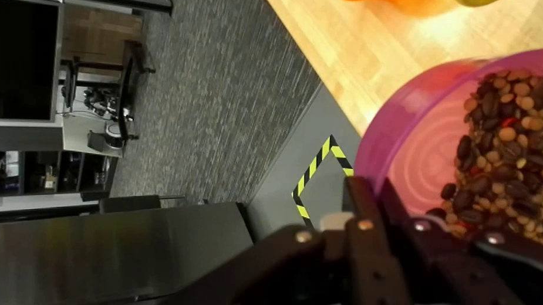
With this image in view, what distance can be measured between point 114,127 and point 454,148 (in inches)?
202.63

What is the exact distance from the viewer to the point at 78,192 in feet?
17.226

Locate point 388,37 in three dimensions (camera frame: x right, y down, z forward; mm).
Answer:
(114, -112, 415)

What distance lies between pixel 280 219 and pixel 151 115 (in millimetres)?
2512

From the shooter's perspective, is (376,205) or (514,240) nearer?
(514,240)

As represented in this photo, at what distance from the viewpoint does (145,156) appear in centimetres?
468.1

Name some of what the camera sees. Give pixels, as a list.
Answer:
- pink bowl (421,119)

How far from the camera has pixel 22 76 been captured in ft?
12.820

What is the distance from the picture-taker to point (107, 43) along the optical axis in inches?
170.17

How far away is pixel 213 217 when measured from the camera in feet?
8.681

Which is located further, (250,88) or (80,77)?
(80,77)

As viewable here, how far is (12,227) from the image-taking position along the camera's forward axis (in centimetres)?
209.9

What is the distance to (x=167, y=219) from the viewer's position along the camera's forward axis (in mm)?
2495

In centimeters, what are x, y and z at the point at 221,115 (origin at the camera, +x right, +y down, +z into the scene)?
(-35.8, -26.2, 310.5)

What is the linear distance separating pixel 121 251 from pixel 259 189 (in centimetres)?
86.3

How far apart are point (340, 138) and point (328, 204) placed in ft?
1.099

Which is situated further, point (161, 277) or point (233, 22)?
point (233, 22)

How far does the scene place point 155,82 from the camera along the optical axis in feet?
14.205
